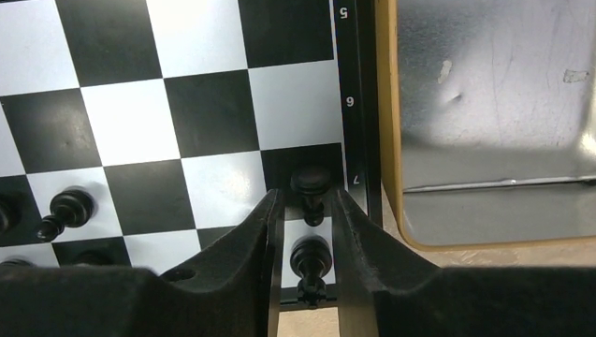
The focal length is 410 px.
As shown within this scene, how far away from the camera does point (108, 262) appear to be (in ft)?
0.584

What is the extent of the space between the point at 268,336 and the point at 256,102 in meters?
0.086

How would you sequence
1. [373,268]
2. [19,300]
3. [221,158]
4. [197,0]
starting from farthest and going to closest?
[221,158] > [197,0] > [373,268] > [19,300]

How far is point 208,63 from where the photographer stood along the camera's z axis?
0.483 ft

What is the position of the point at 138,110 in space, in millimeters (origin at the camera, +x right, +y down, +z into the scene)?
(-60, -22, 154)

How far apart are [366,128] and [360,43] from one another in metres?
0.032

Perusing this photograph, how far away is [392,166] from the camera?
0.419 ft

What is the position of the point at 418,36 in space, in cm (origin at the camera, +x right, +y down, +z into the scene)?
(4.7, -5.1, 15.4)

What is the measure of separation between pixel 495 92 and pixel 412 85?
0.035 meters

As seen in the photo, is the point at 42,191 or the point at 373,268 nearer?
the point at 373,268

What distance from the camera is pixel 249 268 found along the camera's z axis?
8.0 cm

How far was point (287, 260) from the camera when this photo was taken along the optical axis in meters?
0.175

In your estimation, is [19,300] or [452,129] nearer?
[19,300]

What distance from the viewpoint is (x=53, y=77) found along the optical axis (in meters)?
0.150

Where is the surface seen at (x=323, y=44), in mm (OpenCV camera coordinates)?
(9, -44, 144)

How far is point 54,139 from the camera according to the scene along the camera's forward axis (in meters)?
0.159

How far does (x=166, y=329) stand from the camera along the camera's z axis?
0.041 meters

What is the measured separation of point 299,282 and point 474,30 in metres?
0.121

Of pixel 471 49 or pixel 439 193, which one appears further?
pixel 439 193

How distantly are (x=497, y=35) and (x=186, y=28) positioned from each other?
117 mm

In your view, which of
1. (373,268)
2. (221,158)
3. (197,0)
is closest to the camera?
(373,268)

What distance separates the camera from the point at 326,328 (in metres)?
0.210

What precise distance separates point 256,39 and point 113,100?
5.9 centimetres
